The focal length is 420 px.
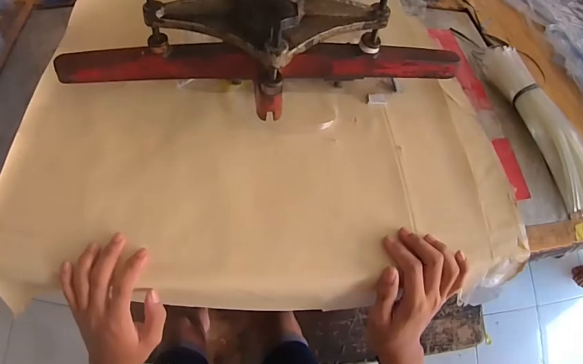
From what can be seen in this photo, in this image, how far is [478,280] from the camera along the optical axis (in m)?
0.455

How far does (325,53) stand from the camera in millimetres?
459

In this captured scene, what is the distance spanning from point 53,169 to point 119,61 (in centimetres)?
14.2

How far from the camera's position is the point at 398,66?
484 mm

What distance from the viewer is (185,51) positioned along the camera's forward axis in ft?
1.413

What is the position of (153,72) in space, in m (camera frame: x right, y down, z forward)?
(-0.150, -0.120, 0.434)

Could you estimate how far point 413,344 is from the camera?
1.358 ft

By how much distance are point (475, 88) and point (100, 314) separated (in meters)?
0.542

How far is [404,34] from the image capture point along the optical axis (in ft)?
1.931

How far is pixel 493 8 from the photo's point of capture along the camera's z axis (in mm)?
688

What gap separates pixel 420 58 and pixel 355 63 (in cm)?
8.8

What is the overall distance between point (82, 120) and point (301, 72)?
0.262 meters

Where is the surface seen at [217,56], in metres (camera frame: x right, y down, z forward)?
(-0.078, -0.135, 0.435)

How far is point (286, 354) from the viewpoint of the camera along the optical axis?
0.659m

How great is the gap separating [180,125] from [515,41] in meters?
0.576

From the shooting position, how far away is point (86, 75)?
42.1cm

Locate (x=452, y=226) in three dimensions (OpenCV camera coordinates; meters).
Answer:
(0.176, 0.051, 0.435)
